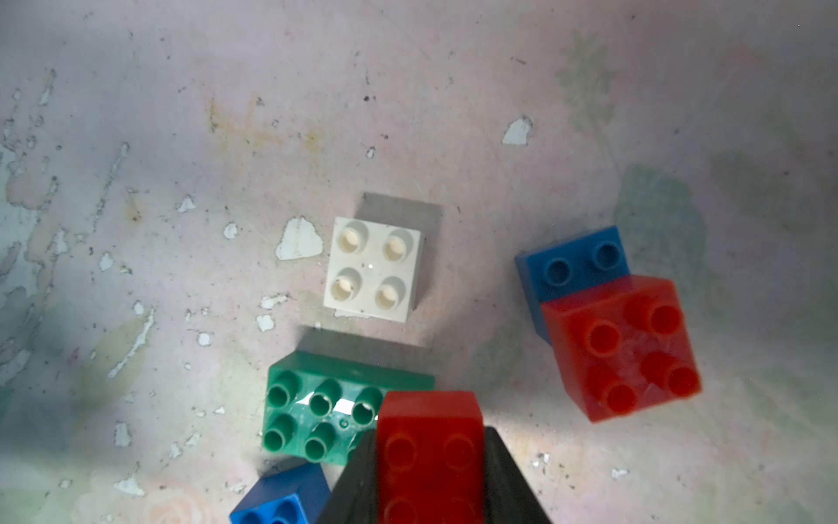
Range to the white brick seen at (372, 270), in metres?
0.108
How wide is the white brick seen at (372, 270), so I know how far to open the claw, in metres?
0.032
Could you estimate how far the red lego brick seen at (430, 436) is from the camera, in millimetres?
84
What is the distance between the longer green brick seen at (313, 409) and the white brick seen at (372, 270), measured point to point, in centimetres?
5.4
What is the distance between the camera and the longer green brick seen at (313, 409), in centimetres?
11.1
